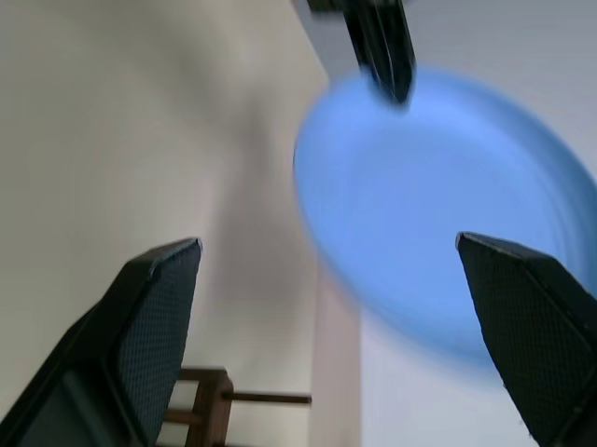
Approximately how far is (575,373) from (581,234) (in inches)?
8.12

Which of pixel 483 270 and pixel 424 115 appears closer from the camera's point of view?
pixel 483 270

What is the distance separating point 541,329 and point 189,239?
79 mm

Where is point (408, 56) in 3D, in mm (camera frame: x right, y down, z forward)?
(66, -96, 209)

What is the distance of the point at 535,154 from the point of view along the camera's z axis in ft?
0.797

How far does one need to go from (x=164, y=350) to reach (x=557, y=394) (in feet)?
0.240

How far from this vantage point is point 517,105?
0.814ft

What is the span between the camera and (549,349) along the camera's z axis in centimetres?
6.5

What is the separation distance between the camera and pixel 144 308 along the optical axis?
0.214 feet

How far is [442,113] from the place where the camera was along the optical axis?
0.250 metres

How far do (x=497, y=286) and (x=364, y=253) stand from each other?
112mm

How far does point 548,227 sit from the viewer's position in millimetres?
228

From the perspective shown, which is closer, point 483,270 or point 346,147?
point 483,270

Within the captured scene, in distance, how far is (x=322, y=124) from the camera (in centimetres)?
22.8

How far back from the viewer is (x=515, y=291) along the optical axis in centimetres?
7.5

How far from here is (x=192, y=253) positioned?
0.307 feet

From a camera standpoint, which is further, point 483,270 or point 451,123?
point 451,123

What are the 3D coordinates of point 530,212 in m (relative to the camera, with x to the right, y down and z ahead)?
(0.152, -0.007, 0.233)

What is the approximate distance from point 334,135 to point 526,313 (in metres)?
0.174

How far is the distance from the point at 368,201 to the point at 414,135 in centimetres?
6.5

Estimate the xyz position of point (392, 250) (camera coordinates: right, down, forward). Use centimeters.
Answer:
(5.4, 1.5, 20.0)
